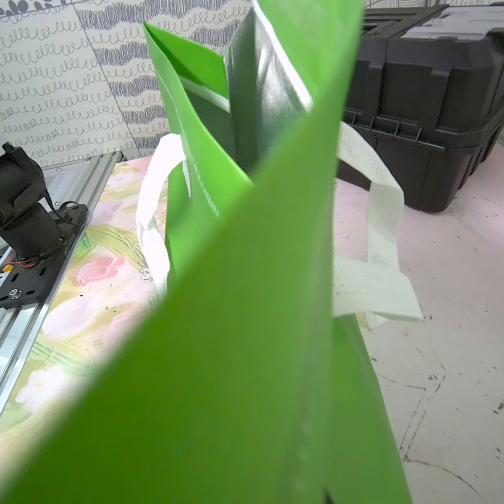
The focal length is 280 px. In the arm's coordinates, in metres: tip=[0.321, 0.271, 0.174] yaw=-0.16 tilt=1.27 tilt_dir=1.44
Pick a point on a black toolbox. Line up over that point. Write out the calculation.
Black toolbox: pixel (443, 74)
Going straight down, the gripper lands at: (288, 490)
Error right in the image ~ 0.172 m
Error up in the image ~ 0.274 m
Image right, in the arm's axes = (cos(yaw), sin(yaw)) = (cos(-0.16), sin(-0.16)) = (0.987, -0.159)
Image up, in the arm's axes = (-sin(yaw), cos(yaw)) = (0.159, 0.987)
Move = error right * image right + error up * image up = 0.172 * (0.987, -0.159) + 0.274 * (0.159, 0.987) = (0.213, 0.243) m
New position = tip + move = (0.321, 0.271) + (0.213, 0.243) = (0.534, 0.514) m
Length of the move = sqrt(0.213**2 + 0.243**2) = 0.323 m
Lined up already (within 0.02 m)? 0.323 >= 0.02, so no
